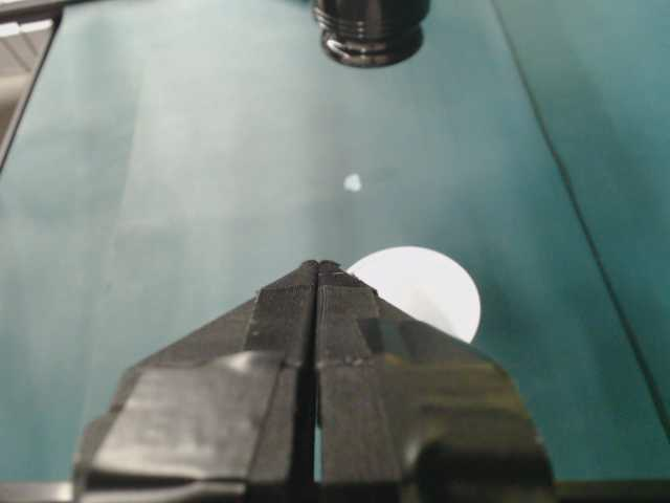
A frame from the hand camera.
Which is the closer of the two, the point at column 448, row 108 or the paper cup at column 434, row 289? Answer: The paper cup at column 434, row 289
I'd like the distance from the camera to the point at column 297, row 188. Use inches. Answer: Approx. 19.7 inches
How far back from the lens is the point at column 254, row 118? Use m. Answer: Approx. 0.563 metres
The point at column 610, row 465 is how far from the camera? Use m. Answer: Approx. 0.338 metres
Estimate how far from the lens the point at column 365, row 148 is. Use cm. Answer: Approx. 51.9 centimetres
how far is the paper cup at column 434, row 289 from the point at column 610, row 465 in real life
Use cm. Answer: Approx. 13.0 centimetres
